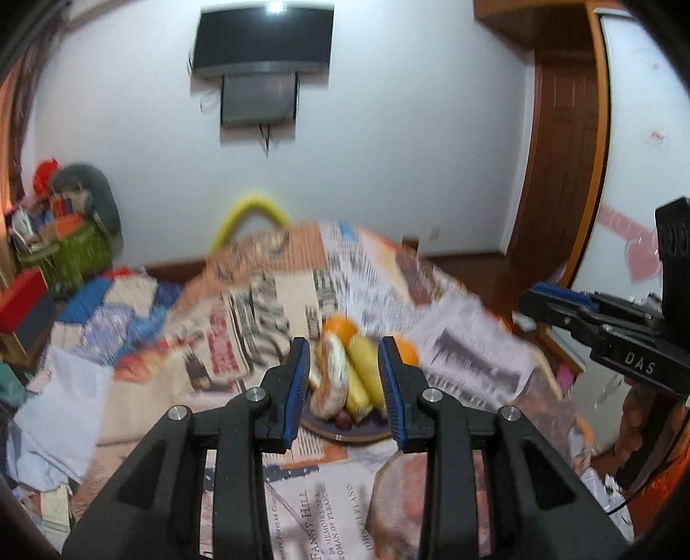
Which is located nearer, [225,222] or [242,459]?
[242,459]

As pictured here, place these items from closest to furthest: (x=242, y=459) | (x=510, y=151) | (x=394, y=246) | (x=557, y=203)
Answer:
1. (x=242, y=459)
2. (x=394, y=246)
3. (x=557, y=203)
4. (x=510, y=151)

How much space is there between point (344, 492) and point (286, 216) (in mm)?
1476

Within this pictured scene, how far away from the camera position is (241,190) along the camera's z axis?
134.9 cm

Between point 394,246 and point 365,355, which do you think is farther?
point 394,246

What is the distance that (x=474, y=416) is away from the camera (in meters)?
0.069

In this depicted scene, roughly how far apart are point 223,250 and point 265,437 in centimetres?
82.1

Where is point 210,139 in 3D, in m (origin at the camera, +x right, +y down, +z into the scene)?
(-0.730, -0.742, 1.148)

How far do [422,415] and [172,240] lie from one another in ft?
5.489

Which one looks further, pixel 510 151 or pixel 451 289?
pixel 510 151

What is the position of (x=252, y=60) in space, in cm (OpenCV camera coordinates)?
(-47.2, -108.8, 93.3)

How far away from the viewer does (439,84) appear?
132.1 cm

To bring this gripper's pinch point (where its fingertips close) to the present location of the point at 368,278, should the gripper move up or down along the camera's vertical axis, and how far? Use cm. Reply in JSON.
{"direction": "up", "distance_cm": 3.3}

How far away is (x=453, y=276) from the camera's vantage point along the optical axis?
6.188 ft

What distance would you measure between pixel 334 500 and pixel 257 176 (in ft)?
4.834

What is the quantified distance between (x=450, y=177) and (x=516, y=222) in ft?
2.753

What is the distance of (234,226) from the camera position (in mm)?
1421

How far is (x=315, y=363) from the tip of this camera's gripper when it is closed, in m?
0.233

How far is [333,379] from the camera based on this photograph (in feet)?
0.893

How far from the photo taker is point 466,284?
179.4cm

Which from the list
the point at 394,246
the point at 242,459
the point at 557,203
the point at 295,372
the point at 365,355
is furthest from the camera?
the point at 557,203

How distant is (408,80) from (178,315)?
5.531 ft

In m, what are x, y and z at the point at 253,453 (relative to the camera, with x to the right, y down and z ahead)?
(-0.024, 0.046, 0.055)

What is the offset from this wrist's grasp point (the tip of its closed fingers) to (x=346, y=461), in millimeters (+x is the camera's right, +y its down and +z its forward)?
(0, 169, 112)

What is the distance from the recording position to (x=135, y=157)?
1015 mm

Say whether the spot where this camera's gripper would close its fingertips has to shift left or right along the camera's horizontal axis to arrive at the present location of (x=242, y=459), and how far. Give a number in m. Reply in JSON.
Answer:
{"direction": "left", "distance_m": 0.026}

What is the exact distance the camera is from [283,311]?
19.59 inches
